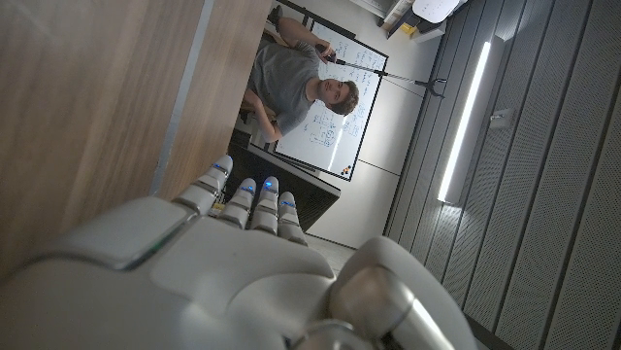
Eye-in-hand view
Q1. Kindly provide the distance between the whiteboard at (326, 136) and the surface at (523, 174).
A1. 53.3 inches.

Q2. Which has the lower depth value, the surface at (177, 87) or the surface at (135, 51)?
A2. The surface at (135, 51).

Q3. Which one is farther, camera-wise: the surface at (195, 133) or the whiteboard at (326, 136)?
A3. The whiteboard at (326, 136).

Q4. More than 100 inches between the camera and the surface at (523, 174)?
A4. No.

